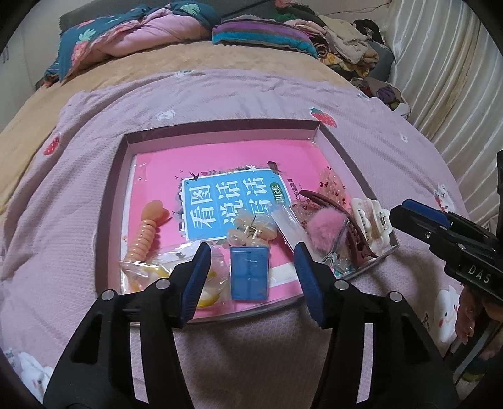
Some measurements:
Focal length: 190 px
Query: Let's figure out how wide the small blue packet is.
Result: 2.9 centimeters
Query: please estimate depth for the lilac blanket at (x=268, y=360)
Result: 12.7 centimeters
